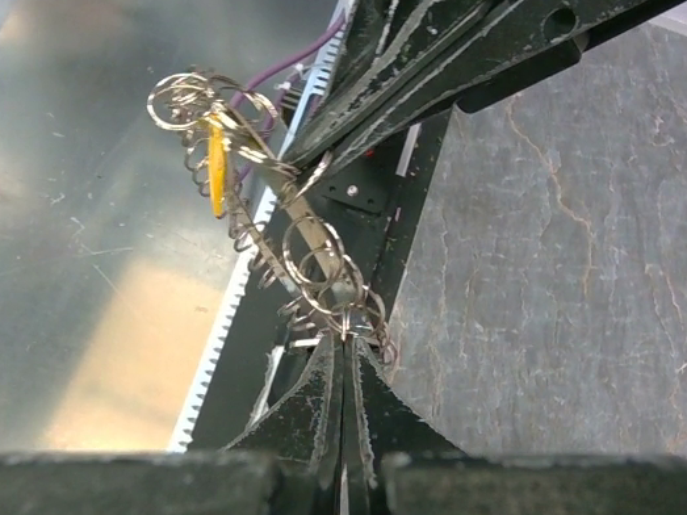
(1) Work out how far point (607, 99) is from the camera's viewpoint.
[A] 0.373 m
[B] 0.639 m
Solution: [B] 0.639 m
(2) Out of point (206, 5) and point (75, 371), which one is the farther away?
[A] point (75, 371)
[B] point (206, 5)
Solution: [B] point (206, 5)
(3) From where this photo was taken, how far away is point (70, 259)?
[A] 1.015 m
[B] 0.533 m
Solution: [B] 0.533 m
(4) Where along the depth axis is point (602, 355), counting from the camera?
[A] 0.553 m
[B] 0.234 m
[C] 0.360 m
[D] 0.152 m
Solution: [A] 0.553 m
(5) Find the depth of point (566, 174).
[A] 0.607 m
[B] 0.433 m
[C] 0.308 m
[D] 0.220 m
Solution: [A] 0.607 m
(6) Could you estimate how far point (70, 239) is from the camera?
[A] 0.807 m
[B] 0.539 m
[C] 1.209 m
[D] 1.812 m
Solution: [B] 0.539 m
